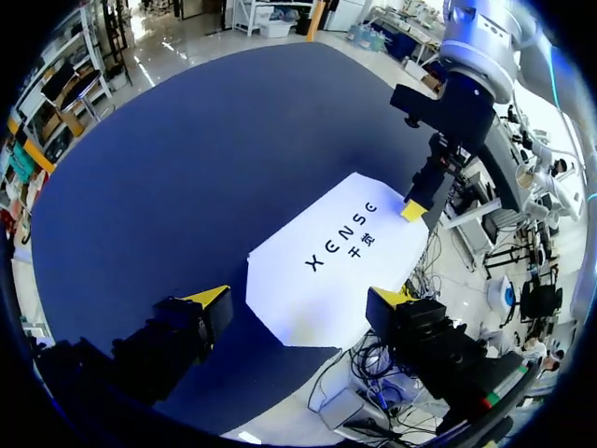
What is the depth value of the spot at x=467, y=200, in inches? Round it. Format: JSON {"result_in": 53}
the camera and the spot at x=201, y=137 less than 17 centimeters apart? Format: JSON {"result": false}
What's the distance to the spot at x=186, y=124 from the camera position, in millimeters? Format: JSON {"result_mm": 291}
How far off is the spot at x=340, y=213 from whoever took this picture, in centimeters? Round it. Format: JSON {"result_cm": 27}
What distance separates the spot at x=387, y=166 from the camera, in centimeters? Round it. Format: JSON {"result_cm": 36}
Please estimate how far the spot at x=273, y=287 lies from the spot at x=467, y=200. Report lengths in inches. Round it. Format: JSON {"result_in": 79}
